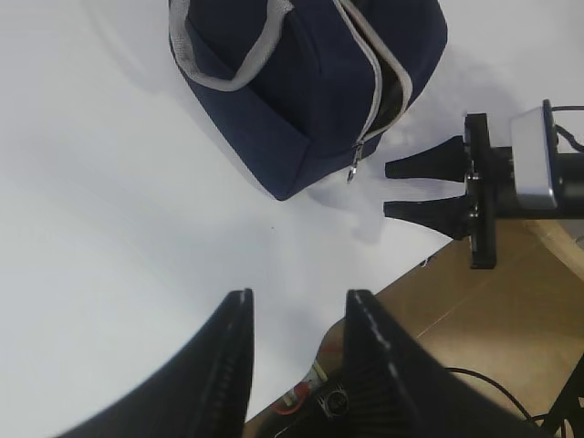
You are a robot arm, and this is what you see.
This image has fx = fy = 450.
[request] which of pixel [406, 96] and pixel [415, 244] does the camera see from farther away
[reply] pixel [415, 244]
[request] What's the distance to pixel [534, 274] from the camera position in centimeters? Roughly is fine. Digits only.
[reply] 137
[request] Which one is closer to the lens, pixel [551, 418] or pixel [370, 132], in this image?
[reply] pixel [370, 132]
[request] Depth estimate for pixel [384, 154], please. Report lengths in centimeters. Roughly is fine. Digits only.
[reply] 54
[request] Can you tell how far pixel [209, 230] is from the camera in centimeters? Roughly is fine. Digits only.
[reply] 47
